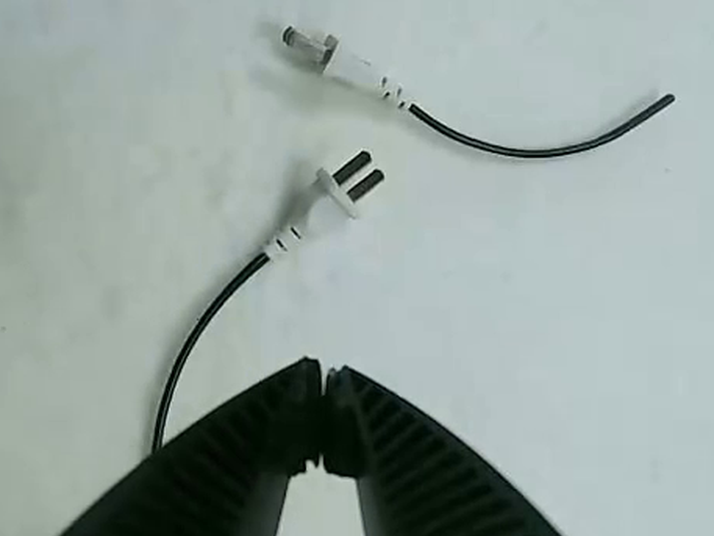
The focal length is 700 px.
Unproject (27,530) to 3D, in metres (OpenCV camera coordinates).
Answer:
(-0.115, 0.092, 0.245)

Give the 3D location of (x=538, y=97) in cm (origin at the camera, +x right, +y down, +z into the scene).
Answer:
(7.5, -7.0, 29.5)

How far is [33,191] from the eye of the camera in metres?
0.251

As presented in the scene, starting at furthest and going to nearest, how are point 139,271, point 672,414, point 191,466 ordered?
1. point 672,414
2. point 139,271
3. point 191,466

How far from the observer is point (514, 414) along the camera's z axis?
0.288 meters

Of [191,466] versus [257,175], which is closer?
[191,466]

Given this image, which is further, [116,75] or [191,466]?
[116,75]

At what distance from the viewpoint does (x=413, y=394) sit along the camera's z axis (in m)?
0.279

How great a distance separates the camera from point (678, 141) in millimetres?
309

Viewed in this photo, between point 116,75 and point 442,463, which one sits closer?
point 442,463

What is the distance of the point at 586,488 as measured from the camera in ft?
0.966

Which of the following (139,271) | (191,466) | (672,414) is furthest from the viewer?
(672,414)

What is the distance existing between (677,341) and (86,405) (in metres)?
0.243

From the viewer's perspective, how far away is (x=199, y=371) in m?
0.260

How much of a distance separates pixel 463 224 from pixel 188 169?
11.0cm

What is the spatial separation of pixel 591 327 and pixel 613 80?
0.346 ft

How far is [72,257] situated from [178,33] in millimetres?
91

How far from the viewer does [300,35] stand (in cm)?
27.1

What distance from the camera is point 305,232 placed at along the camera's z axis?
27.1 cm

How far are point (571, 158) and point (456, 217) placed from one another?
5.7 cm

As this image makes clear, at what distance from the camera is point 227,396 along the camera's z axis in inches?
10.33

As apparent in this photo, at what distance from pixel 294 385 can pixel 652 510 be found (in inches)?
9.48

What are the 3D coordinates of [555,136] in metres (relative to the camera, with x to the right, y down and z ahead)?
(0.083, -0.055, 0.296)
